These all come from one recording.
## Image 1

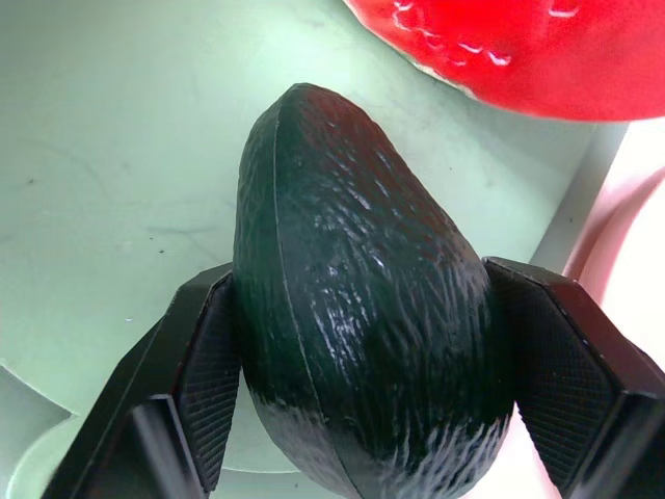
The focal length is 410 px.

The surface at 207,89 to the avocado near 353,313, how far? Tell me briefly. Estimated: 7.6cm.
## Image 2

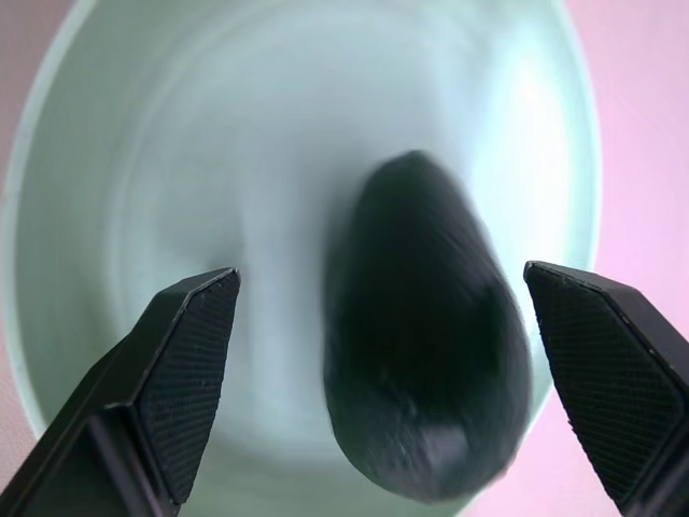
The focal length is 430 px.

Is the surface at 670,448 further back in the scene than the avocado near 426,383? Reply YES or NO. NO
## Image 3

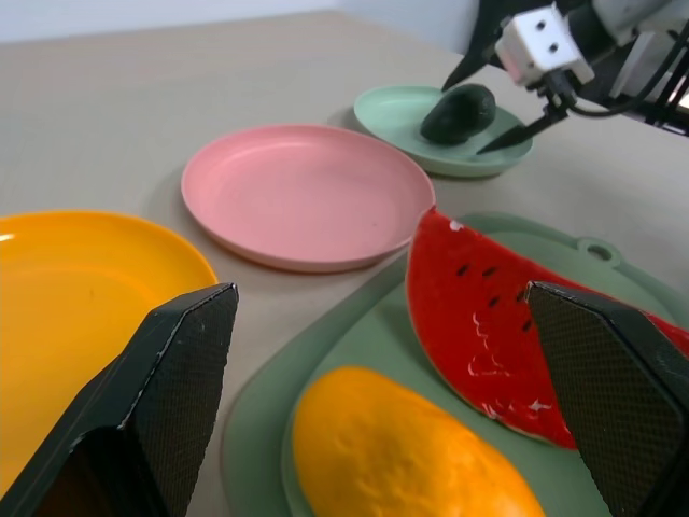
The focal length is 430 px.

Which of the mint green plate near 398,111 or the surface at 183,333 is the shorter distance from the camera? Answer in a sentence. The surface at 183,333 is nearer the lens.
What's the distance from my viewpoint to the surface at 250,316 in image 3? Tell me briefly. About 23.7cm from the camera.
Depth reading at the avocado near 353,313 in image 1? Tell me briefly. 6.2cm.
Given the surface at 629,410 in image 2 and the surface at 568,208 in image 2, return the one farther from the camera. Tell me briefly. Looks like the surface at 568,208 in image 2.
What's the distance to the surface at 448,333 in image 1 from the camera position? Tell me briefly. Maybe 6.5cm.
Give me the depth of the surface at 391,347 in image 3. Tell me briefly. Close to 22.7cm.
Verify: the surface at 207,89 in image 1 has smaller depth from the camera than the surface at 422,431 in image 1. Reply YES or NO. NO
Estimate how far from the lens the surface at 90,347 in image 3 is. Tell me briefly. About 20.9cm from the camera.
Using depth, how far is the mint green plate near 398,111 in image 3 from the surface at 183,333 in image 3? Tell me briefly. Looks like 46.3cm.
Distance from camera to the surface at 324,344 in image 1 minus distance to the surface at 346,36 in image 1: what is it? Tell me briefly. Something like -5.9cm.
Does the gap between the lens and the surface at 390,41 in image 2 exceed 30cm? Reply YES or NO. NO
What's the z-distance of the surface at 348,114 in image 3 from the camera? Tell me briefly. 47.1cm.
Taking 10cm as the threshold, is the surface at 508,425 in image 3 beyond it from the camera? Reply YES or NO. YES
